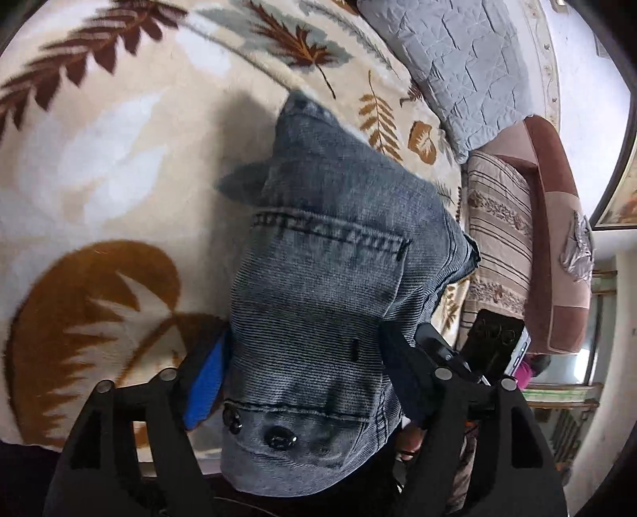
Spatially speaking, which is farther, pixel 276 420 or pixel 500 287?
pixel 500 287

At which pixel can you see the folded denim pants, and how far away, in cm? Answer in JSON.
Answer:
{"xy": [331, 298], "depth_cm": 9.9}

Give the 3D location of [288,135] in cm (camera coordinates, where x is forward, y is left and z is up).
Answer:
(9.5, 0.8, 5.3)

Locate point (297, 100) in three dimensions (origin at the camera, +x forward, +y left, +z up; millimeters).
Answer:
(93, 4, 72)

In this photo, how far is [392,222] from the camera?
100 millimetres

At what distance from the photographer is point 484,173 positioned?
584mm

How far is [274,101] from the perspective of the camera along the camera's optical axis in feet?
0.46

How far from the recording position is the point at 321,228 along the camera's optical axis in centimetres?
9.5

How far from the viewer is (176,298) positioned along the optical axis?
0.10m

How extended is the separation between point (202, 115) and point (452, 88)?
0.56 metres

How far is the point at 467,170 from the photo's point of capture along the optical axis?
62.2 centimetres

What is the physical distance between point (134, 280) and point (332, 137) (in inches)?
4.14

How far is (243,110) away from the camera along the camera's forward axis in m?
0.12

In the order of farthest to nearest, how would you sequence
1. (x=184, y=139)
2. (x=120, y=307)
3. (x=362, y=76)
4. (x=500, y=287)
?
1. (x=500, y=287)
2. (x=362, y=76)
3. (x=184, y=139)
4. (x=120, y=307)

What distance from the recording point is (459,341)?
0.51 meters

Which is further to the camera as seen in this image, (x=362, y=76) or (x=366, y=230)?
(x=362, y=76)

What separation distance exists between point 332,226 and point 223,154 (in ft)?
0.24

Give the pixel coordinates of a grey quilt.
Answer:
(466, 60)

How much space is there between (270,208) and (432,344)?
6.20 inches
